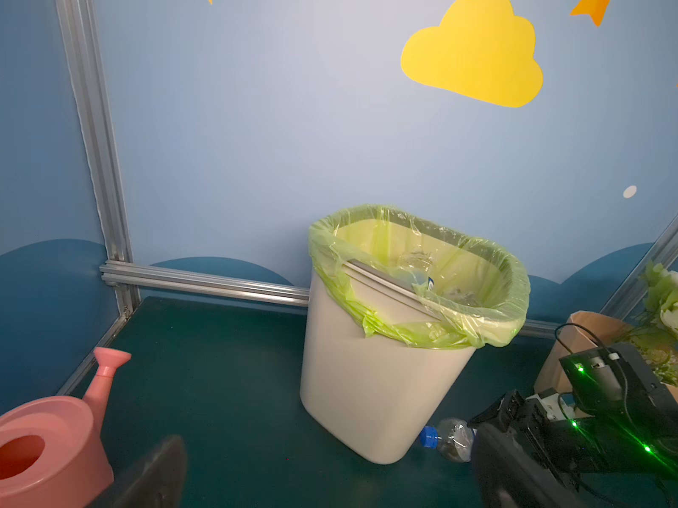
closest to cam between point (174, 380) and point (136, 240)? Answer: Point (174, 380) is closest.
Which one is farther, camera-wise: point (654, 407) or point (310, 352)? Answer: Point (310, 352), I'd say.
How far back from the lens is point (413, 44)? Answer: Maybe 477 millimeters.
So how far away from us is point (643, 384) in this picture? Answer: It's roughly 283 millimeters from the lens.
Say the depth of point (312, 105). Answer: 495 millimeters, roughly.
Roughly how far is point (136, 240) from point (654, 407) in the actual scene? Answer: Best guess: 777 millimeters.
